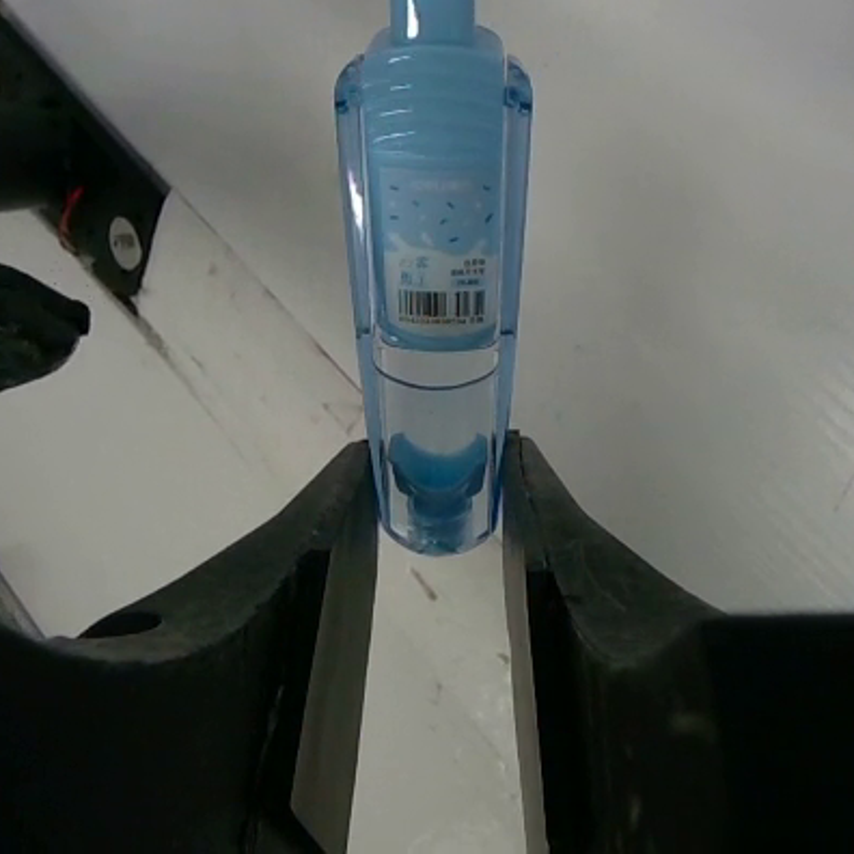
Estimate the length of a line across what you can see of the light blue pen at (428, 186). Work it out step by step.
Physical size: about 2.6 cm
Edges: (343, 186), (525, 186)
Apparent size = 525 - 343 = 182 px
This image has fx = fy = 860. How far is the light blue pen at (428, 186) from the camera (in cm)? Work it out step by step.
Depth = focal length * physical size / apparent size = 860 * 2.6 / 182 = 12.3 cm
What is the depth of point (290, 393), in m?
0.414
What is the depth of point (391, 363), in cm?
13.3
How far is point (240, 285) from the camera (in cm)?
42.0
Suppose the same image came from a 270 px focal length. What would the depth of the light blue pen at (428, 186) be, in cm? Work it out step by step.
Depth = focal length * physical size / apparent size = 270 * 2.6 / 182 = 3.9 cm
